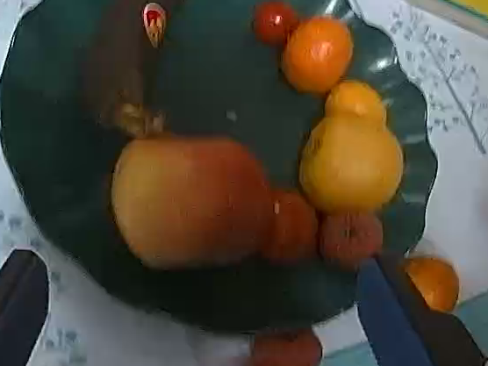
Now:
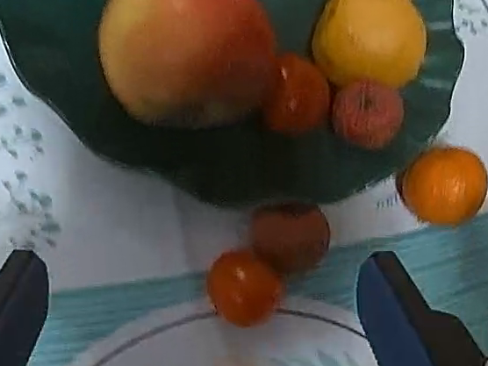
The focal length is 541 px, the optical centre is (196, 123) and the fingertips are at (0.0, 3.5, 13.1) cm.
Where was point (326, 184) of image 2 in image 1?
[317, 307]
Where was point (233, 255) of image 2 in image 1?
out of view
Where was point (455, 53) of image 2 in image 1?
[428, 165]
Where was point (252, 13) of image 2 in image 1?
[247, 165]
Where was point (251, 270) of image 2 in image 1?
out of view
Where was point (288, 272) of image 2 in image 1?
out of view
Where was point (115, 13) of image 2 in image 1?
[125, 174]
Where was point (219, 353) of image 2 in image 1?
out of view
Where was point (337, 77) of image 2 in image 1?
[323, 205]
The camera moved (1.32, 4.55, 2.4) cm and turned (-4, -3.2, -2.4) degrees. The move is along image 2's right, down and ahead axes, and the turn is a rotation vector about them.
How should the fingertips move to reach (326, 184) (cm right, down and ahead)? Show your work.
Same point in image 1: (317, 307)
Lens distortion: too large to triangulate
Depth ≈ 21.5 cm
Right of the camera ≈ 5.3 cm
Down from the camera ≈ 2.5 cm
Offset = (right, down, depth) - fingertips = (5.3, 2.5, 21.5) - (0.0, 3.5, 13.1) = (5.3, -1.0, 8.4) cm
Between the fingers? no
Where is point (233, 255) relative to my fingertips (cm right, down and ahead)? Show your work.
Same point in image 1: out of view, so can't triangulate
Depth ≈ 19.5 cm
Right of the camera ≈ 1.4 cm
Down from the camera ≈ 4.9 cm
Offset = (right, down, depth) - fingertips = (1.4, 4.9, 19.5) - (0.0, 3.5, 13.1) = (1.4, 1.4, 6.4) cm
Between the fingers? no
